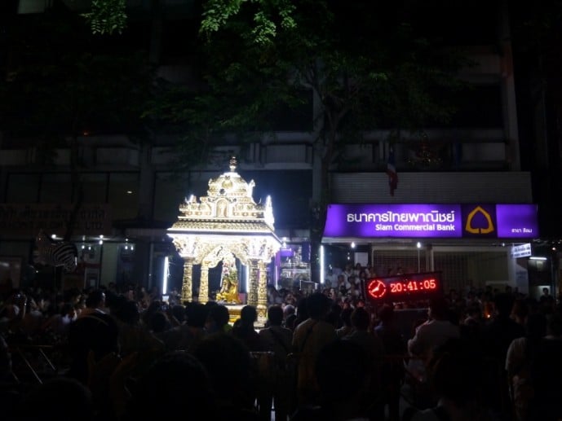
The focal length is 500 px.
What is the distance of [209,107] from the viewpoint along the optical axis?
18.6 metres

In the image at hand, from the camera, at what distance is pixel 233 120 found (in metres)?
17.0

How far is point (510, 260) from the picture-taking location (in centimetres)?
2030

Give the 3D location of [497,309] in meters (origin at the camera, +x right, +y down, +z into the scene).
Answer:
(2.74, 1.26, 6.37)

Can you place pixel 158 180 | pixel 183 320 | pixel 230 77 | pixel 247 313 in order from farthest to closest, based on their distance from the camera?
1. pixel 158 180
2. pixel 230 77
3. pixel 183 320
4. pixel 247 313

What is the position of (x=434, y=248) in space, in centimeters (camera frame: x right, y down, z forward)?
(606, 152, 1983)

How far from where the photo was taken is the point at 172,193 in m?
23.4

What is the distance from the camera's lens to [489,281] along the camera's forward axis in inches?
807

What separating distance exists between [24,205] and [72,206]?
218cm

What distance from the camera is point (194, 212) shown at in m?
12.3

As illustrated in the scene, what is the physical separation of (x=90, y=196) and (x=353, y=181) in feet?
41.0

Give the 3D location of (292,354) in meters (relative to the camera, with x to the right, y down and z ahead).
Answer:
(0.14, 1.75, 6.07)

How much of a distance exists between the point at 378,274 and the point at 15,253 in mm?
16818

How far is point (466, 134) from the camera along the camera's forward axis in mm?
21522

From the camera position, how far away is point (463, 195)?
20.5 metres

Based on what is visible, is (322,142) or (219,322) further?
(322,142)

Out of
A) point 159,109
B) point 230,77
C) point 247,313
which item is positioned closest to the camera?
point 247,313

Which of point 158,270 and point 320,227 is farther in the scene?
point 158,270

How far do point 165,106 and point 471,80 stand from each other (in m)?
13.2

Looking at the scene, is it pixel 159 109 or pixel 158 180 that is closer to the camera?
pixel 159 109

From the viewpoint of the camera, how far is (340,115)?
650 inches

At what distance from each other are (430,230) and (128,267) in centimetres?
1346

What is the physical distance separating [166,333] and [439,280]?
5.25m
